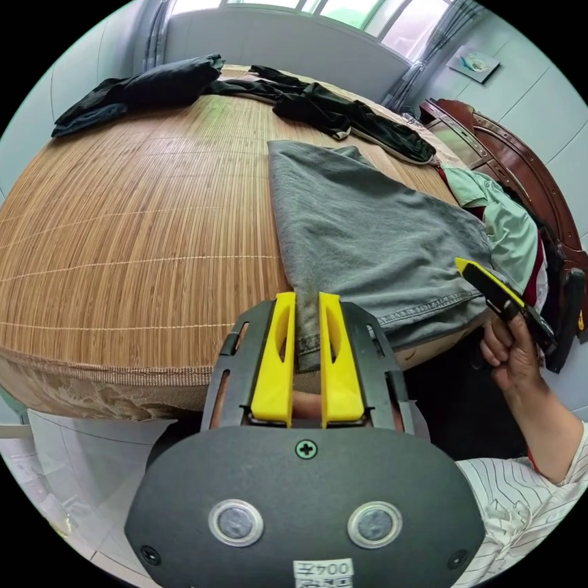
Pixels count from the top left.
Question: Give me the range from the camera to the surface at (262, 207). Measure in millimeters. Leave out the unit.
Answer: 257

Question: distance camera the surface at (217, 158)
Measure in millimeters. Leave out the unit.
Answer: 279

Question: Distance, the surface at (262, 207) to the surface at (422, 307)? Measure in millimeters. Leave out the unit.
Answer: 269

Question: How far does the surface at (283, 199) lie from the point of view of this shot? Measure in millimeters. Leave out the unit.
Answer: 243

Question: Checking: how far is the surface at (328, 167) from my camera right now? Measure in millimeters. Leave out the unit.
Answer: 305

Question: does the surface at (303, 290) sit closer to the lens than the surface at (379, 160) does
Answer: Yes

